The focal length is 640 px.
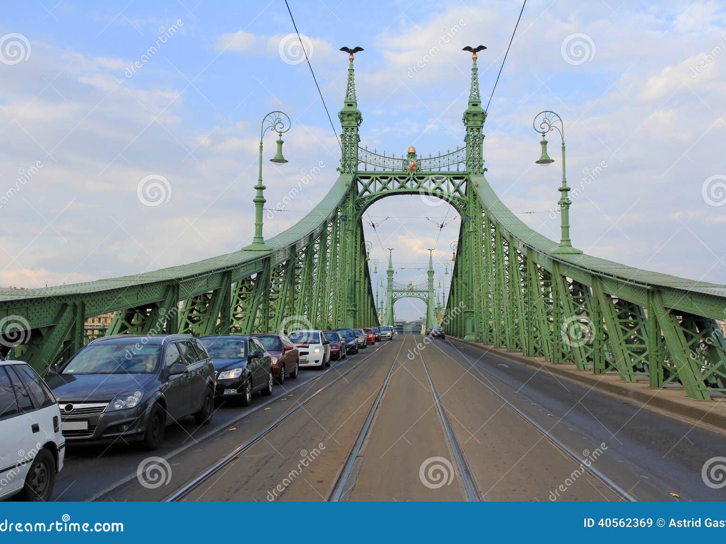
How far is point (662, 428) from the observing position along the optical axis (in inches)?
411

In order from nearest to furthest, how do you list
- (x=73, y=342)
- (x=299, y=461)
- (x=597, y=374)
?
(x=299, y=461)
(x=73, y=342)
(x=597, y=374)

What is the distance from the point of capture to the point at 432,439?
30.9ft

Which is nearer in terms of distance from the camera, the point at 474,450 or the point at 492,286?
the point at 474,450

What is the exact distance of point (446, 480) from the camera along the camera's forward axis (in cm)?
679

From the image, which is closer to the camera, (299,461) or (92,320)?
(299,461)

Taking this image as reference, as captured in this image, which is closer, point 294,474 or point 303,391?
point 294,474

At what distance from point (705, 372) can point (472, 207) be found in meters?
38.8

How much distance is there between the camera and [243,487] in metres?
6.49

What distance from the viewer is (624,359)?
16.2m

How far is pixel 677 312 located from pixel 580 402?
2783 millimetres

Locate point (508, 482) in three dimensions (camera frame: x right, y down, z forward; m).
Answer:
(1.54, 2.23, 6.74)

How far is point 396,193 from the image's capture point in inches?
2117

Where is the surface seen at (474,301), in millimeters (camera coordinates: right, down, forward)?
(8998, 2351, 51451)

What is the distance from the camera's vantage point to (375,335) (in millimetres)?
67181

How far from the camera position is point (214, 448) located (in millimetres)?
8707

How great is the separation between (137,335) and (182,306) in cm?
903

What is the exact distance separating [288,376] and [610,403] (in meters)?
10.5

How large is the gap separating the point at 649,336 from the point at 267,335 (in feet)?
35.1

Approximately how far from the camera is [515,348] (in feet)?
115

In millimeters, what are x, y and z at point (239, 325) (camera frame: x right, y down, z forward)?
(-4629, 2013, 23995)

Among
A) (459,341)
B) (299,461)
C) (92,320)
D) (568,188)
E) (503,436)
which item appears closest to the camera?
(299,461)

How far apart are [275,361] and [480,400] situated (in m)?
6.08
